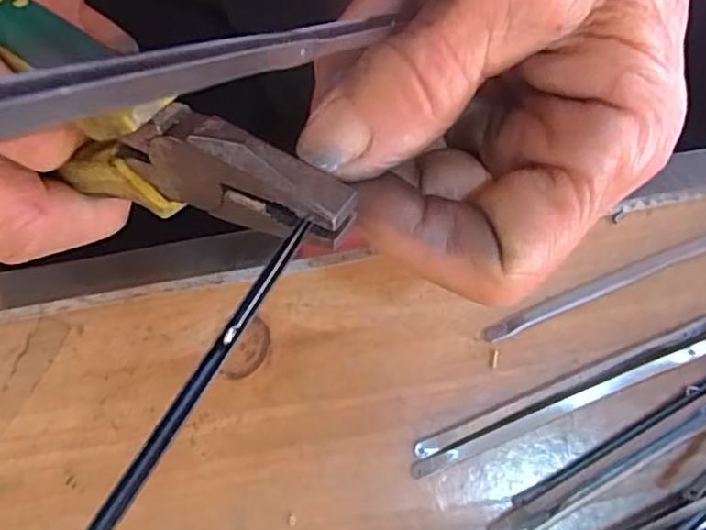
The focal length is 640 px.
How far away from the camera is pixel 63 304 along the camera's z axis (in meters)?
0.208

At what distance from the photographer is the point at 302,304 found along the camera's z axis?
0.209m

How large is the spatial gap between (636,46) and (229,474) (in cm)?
15.9

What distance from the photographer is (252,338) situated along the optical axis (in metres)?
0.206

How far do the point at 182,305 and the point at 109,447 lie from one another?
0.158 ft

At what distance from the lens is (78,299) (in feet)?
0.682

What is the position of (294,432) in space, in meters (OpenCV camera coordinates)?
(-0.018, 0.052, 0.200)

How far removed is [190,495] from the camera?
0.195 meters

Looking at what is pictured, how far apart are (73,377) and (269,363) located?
0.201 feet

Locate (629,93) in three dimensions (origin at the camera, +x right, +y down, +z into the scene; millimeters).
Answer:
(54, -33, 125)

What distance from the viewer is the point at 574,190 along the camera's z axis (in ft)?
0.421

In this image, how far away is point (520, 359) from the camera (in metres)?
0.205

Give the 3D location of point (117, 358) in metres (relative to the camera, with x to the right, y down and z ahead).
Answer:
(-0.074, 0.030, 0.205)

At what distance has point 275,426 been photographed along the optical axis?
0.656ft

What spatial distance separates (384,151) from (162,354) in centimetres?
11.1

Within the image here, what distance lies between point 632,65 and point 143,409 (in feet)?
0.543

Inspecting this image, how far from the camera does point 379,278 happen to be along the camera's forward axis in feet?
0.688

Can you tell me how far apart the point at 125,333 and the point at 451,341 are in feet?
0.344
